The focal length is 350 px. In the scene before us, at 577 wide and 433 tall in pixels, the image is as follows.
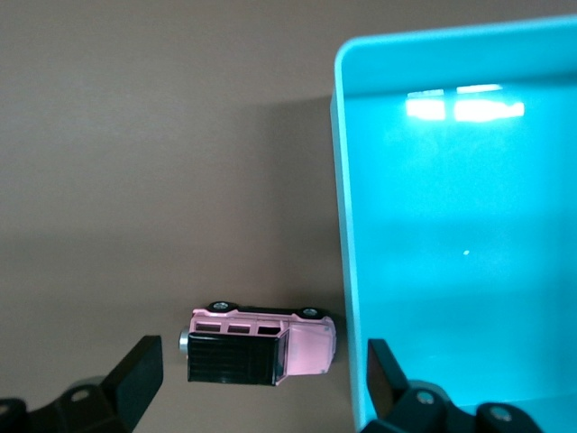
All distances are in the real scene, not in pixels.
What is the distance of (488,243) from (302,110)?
0.205 m

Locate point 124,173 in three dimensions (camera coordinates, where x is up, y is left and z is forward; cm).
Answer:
(3.8, 14.4, 30.1)

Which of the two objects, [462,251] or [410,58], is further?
[462,251]

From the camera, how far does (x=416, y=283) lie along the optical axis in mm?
318

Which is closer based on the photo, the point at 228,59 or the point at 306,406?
the point at 228,59

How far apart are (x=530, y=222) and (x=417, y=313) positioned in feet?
0.427

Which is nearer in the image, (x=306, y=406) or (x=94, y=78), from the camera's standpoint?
(x=94, y=78)

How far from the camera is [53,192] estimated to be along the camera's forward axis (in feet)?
0.991

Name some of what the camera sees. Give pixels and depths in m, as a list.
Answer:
- pink jeep toy (261, 343): 0.276 m
- cyan bin (451, 225): 0.312 m

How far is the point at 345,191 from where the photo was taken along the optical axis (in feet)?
0.683

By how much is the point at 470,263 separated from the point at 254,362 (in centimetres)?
21.0

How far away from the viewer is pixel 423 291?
1.049 feet

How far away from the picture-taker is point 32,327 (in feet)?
1.041

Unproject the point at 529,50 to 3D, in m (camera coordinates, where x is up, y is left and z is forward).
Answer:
(0.106, -0.152, 0.219)

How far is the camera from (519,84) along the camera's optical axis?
29.1 cm

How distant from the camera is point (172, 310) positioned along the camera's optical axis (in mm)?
318

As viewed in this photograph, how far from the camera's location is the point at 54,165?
0.299 metres

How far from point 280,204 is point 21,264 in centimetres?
23.9
